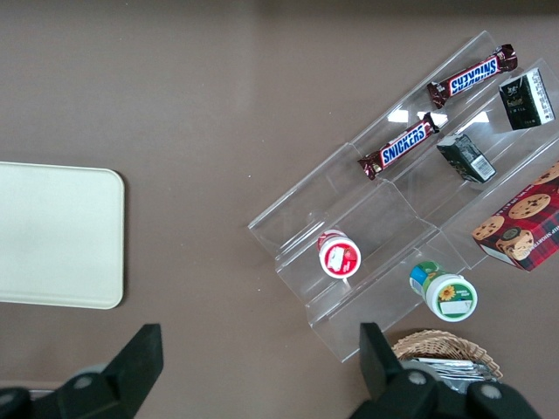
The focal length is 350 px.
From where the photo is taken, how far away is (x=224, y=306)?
63.5 cm

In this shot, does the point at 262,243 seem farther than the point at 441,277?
Yes

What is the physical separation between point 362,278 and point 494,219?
7.99 inches

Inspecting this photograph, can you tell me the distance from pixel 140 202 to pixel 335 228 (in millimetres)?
348

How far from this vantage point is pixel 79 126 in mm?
608

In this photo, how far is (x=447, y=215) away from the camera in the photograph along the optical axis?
23.02 inches

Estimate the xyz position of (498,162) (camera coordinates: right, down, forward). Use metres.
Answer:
(0.350, -0.073, 0.573)

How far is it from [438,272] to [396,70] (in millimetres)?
350

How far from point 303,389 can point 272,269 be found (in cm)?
23.8

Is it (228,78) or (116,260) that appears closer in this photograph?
(228,78)

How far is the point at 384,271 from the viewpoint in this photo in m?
0.506

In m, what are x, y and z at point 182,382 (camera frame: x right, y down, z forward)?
(-0.195, 0.334, 0.660)

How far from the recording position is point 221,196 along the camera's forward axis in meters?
0.610

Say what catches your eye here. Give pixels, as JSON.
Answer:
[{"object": "cream tray", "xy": [52, 236]}]

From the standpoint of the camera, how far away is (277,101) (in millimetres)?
586

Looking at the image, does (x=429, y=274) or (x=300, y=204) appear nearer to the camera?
(x=429, y=274)

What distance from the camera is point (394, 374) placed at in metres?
0.104

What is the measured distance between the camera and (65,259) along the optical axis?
636 millimetres
